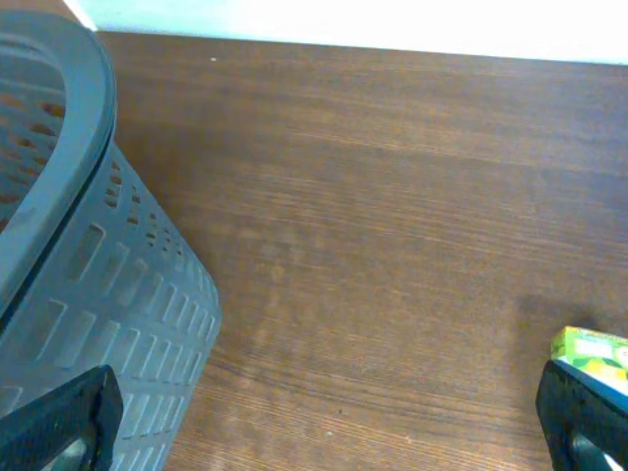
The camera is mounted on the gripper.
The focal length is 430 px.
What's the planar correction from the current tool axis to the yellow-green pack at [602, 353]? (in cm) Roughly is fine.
Right: 21 cm, then down: 15 cm

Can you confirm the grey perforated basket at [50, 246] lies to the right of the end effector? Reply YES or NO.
NO

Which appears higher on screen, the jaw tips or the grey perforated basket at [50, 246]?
The grey perforated basket at [50, 246]

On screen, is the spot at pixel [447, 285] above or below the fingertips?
Above

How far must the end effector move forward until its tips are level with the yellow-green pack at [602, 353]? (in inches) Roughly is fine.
7 in

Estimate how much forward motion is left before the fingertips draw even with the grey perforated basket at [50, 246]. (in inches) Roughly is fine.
2 in

